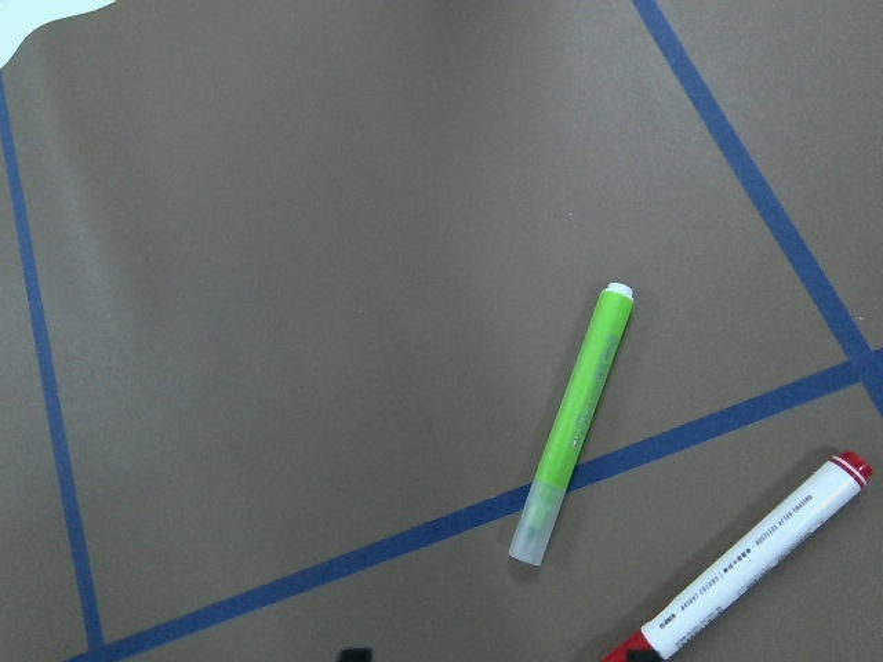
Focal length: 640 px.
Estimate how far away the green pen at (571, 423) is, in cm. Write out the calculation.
Real size ≈ 13.4 cm
Opposite edges: (523, 560), (621, 285)
Apparent size = √((621 − 523)² + (560 − 285)²) = 292 px
Depth = focal length × real size ÷ apparent size = 640 × 13.4 ÷ 292 = 29.4 cm
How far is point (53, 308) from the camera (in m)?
0.395
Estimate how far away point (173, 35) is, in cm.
41.8
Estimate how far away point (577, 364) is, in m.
0.298
